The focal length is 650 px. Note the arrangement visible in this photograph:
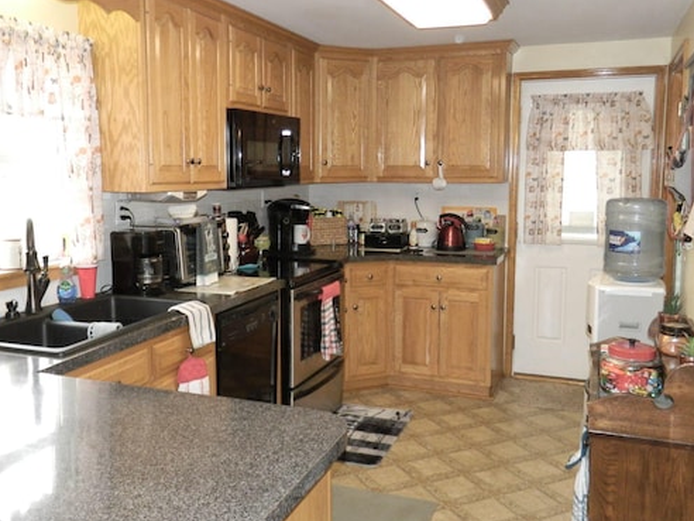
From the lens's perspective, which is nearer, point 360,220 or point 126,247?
point 126,247

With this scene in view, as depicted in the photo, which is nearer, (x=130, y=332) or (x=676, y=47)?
(x=130, y=332)

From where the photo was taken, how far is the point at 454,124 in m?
4.42

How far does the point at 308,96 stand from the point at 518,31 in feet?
4.52

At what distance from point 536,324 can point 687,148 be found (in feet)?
6.22

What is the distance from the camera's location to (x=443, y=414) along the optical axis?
4034 millimetres

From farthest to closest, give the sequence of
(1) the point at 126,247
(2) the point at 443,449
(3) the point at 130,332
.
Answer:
(2) the point at 443,449 > (1) the point at 126,247 > (3) the point at 130,332

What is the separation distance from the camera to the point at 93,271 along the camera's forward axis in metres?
2.88

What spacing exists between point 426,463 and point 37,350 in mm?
2055

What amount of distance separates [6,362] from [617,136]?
153 inches

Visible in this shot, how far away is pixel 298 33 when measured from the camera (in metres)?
3.97

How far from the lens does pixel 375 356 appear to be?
14.5 ft

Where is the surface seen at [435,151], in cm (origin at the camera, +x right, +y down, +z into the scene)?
(61, -75, 448)

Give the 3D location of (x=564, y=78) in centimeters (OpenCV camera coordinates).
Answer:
(148, -124, 442)

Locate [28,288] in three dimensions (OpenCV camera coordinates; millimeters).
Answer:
(-1264, 112, 2565)

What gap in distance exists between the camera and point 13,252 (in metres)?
2.54

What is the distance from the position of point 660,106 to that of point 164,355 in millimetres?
3489

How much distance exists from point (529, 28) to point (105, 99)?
2.48 meters

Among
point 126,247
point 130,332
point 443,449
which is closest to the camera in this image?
point 130,332

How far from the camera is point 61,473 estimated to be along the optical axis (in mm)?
1129

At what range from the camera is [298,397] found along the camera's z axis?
3576mm

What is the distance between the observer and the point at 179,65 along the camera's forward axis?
297 cm

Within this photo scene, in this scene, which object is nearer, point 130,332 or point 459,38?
point 130,332
